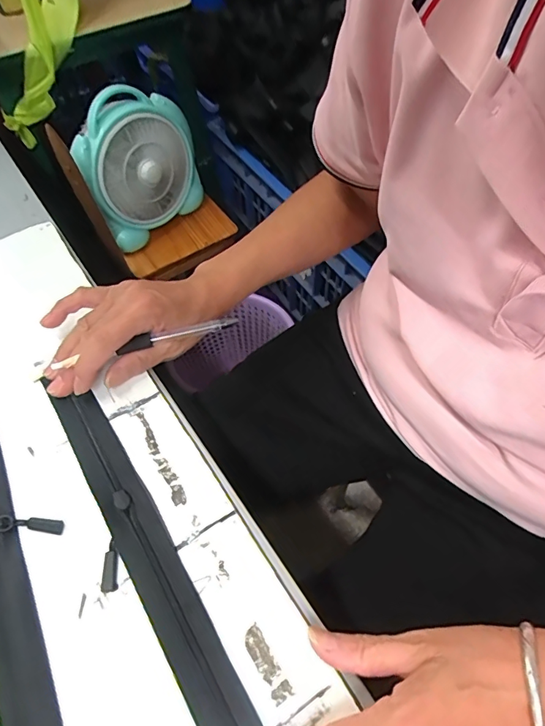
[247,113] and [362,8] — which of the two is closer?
[362,8]

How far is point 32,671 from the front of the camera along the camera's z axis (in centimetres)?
28.1

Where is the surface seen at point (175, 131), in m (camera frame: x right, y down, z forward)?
(-0.175, -0.417, 0.827)

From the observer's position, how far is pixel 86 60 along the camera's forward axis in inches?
29.40

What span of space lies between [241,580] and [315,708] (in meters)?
0.080

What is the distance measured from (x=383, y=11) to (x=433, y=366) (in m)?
0.209

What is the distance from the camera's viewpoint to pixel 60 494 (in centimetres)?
32.5

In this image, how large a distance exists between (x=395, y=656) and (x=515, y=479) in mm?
146

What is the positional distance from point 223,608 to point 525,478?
0.719 feet

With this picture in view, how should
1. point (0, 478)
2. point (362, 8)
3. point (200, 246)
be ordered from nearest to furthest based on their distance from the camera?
point (362, 8) < point (0, 478) < point (200, 246)

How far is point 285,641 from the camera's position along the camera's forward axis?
0.278 m

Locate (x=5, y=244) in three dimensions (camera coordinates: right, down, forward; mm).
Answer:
(-266, -118, 458)

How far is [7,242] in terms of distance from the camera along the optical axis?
1.504 feet

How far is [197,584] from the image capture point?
29.3 centimetres

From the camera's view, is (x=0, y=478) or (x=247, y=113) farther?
(x=247, y=113)

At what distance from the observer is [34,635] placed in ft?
0.959

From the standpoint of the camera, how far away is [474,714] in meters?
0.221

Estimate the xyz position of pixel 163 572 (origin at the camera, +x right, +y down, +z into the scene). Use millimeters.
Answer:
(-72, 138, 304)

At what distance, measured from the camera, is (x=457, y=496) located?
445 mm

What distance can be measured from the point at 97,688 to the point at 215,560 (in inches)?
3.74

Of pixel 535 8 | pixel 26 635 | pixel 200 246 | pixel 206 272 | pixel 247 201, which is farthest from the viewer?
pixel 247 201

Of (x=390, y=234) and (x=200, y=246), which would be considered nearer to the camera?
(x=390, y=234)

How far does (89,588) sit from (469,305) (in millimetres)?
300
